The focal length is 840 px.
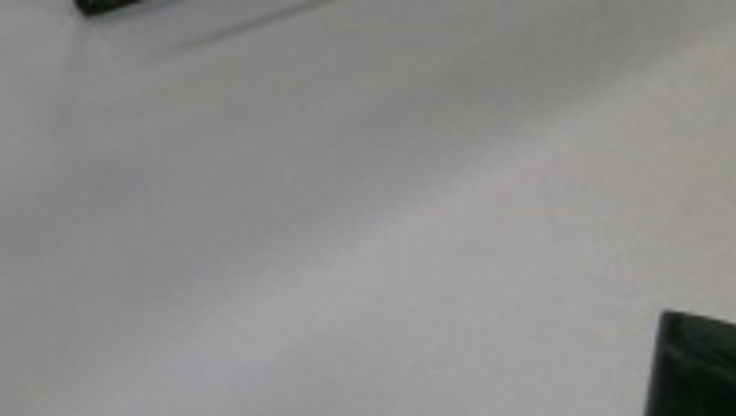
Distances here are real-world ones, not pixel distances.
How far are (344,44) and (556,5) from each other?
8.2 centimetres

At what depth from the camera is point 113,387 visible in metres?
0.155

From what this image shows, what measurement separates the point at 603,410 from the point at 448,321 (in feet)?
0.121

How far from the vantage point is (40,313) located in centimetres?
16.2

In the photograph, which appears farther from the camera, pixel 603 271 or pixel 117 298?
pixel 603 271

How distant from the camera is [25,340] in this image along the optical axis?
6.16 inches

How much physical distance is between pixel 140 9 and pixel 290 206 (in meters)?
0.083

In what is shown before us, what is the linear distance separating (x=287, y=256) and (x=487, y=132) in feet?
0.254

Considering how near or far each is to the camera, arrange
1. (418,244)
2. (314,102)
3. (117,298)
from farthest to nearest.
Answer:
(314,102) > (418,244) > (117,298)

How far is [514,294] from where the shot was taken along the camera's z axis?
201 mm

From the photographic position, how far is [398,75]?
249mm

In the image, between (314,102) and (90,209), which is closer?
(90,209)

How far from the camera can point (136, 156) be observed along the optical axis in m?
0.200

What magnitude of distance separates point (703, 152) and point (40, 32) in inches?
7.42

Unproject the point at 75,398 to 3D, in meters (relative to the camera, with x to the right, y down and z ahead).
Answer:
(-0.056, 0.036, 0.151)

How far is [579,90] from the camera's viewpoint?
0.266 meters

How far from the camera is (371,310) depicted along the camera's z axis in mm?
186

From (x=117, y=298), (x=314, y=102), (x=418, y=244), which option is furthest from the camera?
(x=314, y=102)

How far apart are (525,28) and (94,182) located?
0.153 metres

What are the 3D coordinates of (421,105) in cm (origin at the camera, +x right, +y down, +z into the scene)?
(1.4, -2.8, 24.2)

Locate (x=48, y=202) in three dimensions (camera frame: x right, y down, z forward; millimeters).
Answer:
(-72, -2, 183)

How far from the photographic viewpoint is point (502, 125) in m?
0.245

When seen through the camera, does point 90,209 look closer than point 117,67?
Yes
